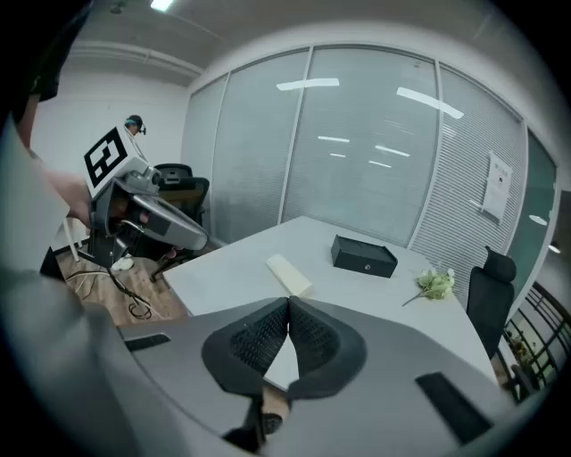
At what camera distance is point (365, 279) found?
44.4cm

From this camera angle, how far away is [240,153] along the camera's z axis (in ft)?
4.444

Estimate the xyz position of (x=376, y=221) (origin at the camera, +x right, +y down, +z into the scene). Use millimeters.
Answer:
(691, -56, 943)

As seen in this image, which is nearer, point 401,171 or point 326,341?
point 326,341

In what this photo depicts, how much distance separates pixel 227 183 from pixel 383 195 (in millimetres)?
1625

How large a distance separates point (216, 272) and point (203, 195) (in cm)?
84.3

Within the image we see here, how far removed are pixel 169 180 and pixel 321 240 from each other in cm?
99.1

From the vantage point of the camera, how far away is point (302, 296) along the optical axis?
326mm

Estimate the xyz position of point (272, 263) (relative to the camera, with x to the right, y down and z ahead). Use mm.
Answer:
(-49, 110, 420)

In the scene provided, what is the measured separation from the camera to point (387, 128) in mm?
731

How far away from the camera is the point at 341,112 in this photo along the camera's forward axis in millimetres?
842

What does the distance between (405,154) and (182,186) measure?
5.240 ft

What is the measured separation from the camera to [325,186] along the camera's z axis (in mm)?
1060

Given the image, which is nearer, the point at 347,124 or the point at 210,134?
the point at 347,124

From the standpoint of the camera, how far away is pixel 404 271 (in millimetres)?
530

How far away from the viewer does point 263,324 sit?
74 millimetres

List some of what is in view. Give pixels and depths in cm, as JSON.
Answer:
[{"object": "slab", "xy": [289, 272], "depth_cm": 38.7}, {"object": "case", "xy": [365, 256], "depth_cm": 46.1}]

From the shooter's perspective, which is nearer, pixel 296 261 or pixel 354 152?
pixel 296 261
